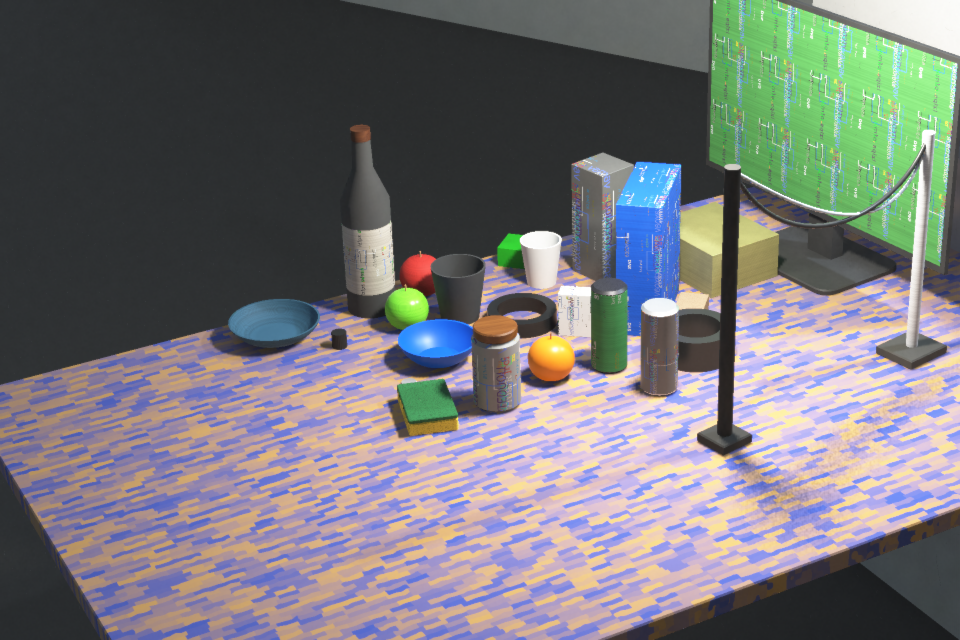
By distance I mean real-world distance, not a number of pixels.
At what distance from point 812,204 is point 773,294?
0.175 metres

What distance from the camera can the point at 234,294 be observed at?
4616 millimetres

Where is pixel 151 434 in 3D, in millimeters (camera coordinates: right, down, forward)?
(-459, 160, 2599)

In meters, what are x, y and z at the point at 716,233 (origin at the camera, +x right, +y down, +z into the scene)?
(0.375, -0.137, 2.950)

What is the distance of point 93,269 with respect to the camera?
15.659 feet

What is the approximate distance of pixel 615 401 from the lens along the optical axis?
263.7 centimetres

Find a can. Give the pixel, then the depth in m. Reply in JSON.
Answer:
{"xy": [609, 325], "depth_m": 2.668}

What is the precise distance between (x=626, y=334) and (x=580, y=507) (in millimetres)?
377

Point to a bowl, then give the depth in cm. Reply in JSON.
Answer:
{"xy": [436, 342], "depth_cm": 279.6}

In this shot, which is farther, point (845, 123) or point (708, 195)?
point (708, 195)

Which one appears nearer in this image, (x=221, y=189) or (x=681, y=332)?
(x=681, y=332)

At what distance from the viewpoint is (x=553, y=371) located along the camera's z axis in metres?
2.662

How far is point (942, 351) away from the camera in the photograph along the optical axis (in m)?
2.719

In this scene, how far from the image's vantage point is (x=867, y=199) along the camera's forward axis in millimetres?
2871

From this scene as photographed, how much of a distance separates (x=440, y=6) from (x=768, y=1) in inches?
142.59

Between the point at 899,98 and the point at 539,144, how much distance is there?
271.9 centimetres

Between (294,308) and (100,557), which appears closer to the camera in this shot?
(100,557)

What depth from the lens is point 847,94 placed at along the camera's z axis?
284.1 centimetres

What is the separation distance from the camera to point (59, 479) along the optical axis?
2.502 metres
